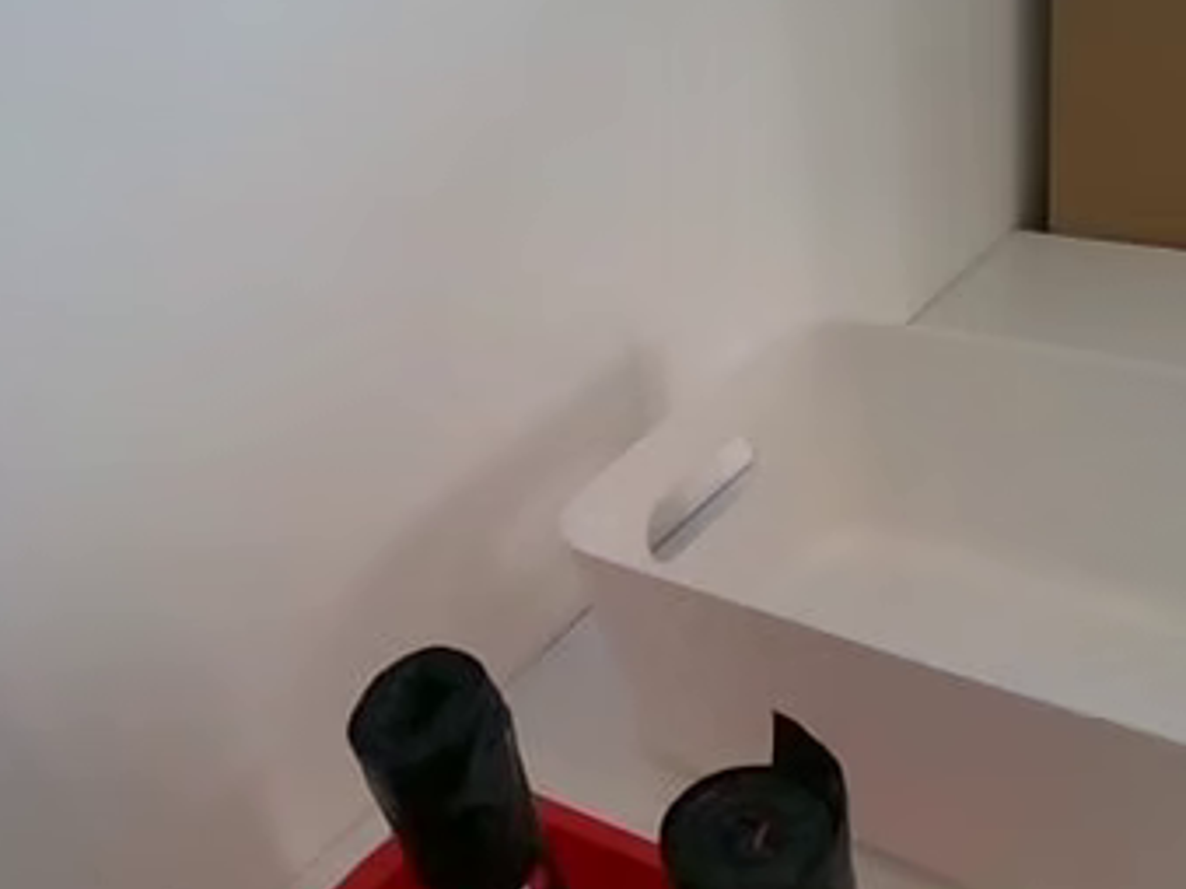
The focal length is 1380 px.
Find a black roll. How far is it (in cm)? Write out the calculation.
Position in the image: (753, 838)
Endpoints: (668, 875), (849, 855)
Size in the image = sqrt((849 - 668)^2 + (875 - 855)^2) = 182 px
True size: about 4.3 cm
Depth = focal length * true size / size in the image = 1380 * 4.3 / 182 = 32.6 cm
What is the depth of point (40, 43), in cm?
40.3
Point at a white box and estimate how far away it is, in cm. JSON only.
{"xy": [1103, 617], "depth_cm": 60.5}
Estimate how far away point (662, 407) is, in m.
0.693
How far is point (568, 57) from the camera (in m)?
0.573
